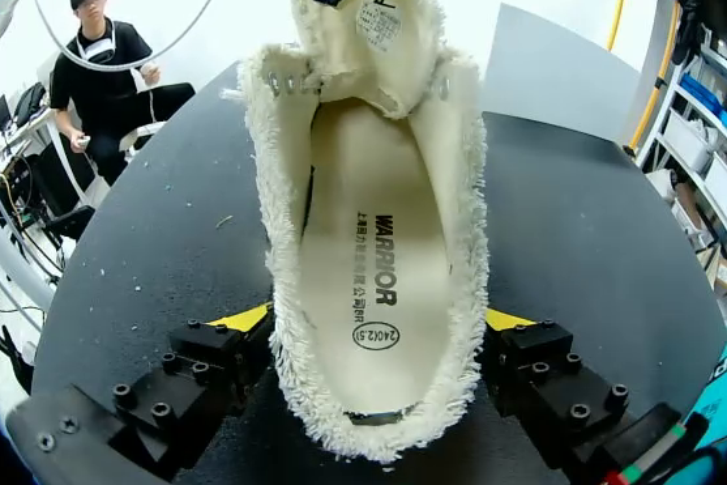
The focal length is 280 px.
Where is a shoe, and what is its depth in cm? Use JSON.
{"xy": [364, 120], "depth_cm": 14.5}
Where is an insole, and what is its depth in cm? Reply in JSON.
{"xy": [376, 275], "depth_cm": 10.8}
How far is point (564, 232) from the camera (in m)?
0.172
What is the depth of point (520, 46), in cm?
24.3
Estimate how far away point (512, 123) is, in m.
0.293
